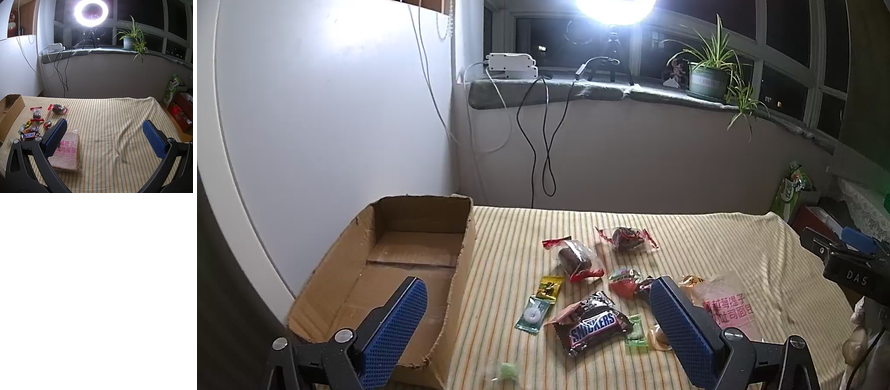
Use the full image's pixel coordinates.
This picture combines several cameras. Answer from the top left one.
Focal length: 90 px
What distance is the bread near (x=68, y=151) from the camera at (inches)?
6.7 inches
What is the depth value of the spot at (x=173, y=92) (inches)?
22.7 inches
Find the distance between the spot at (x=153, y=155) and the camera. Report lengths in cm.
17.1 centimetres
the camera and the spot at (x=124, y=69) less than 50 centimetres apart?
no
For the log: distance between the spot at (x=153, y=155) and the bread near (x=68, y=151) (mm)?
217 millimetres
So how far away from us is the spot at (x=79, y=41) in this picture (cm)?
121.3 centimetres
